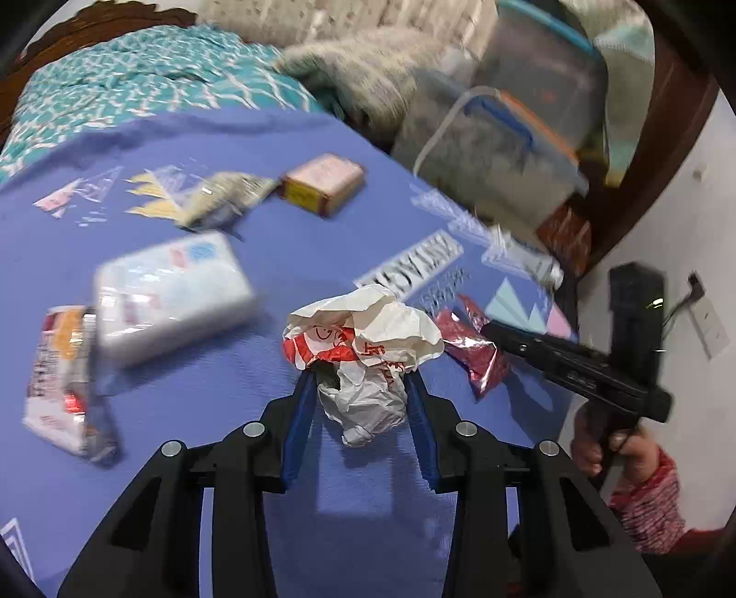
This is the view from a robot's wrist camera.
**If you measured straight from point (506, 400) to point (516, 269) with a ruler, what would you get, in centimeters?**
About 21.0 centimeters.

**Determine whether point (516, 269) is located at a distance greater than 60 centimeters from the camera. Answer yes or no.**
No.

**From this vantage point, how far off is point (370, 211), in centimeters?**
About 30.6 centimeters.

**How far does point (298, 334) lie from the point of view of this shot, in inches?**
About 4.9 inches.

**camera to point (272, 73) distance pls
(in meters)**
About 0.546 meters.

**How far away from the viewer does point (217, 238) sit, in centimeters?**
About 16.2 centimeters.

